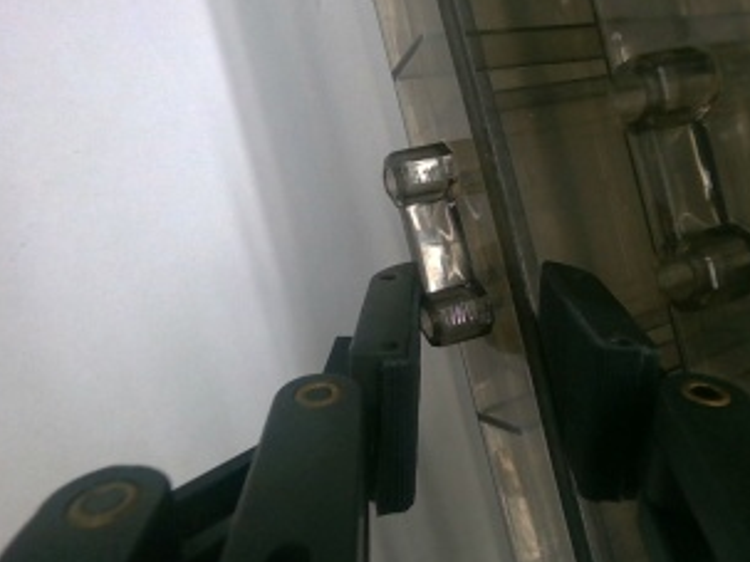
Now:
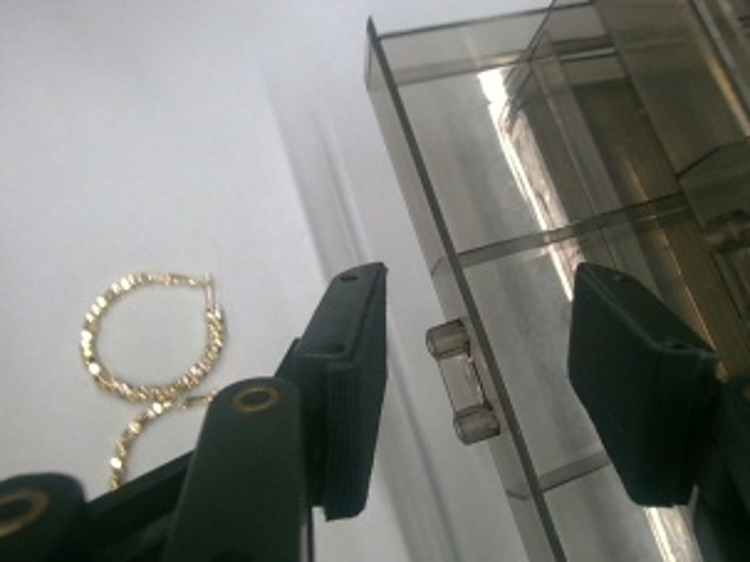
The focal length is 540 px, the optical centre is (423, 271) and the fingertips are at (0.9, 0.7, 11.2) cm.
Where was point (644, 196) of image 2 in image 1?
[542, 17]
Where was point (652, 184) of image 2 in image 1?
out of view
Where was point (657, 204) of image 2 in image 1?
[558, 38]
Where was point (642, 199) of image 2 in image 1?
[538, 20]
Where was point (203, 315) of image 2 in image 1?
out of view
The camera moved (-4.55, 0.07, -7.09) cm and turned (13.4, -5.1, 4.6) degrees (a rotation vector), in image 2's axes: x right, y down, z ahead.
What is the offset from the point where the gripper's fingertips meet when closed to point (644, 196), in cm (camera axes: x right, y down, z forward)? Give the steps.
In image 1: (542, 17)
Lens distortion: small
Without the rotation = (542, 17) rotated by (-13.4, 5.1, -4.6) degrees = (567, 145)
Disparity in x = 567 − 644 = -77 px
Pixels from centre = 567 − 423 = 144 px
Depth = (focal length × move right − pixels from centre × move ahead) / disparity = (540 × (-4.55) − 144 × (-7.09)) / (-77) = (-2457 − (-1020.96)) / (-77) = -1436.04 / (-77) = 18.6 cm
Right of the camera = (x − centre x) × depth / focal length = (644 − 423) × 18.6 / 540 = 7.6 cm
Down from the camera = (y − centre y) × depth / focal length = (196 − 271) × 18.6 / 540 = -2.6 cm
From the fingertips = (right, down, depth) − fingertips = (7.6, -2.6, 18.6) − (0.9, 0.7, 11.2) = (6.7, -3.3, 7.4) cm
If I closed now, would that point be between the fingertips? no
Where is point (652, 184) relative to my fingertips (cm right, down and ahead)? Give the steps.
In image 1: out of view, so can't triangulate
Estimated depth ≈ 17.7 cm
Right of the camera = (x − centre x) × depth / focal length = (652 − 423) × 17.7 / 540 = 7.5 cm
Down from the camera = (y − centre y) × depth / focal length = (184 − 271) × 17.7 / 540 = -2.9 cm
From the fingertips = (right, down, depth) − fingertips = (7.5, -2.9, 17.7) − (0.9, 0.7, 11.2) = (6.6, -3.6, 6.5) cm
If I closed now, would that point be between the fingertips? no
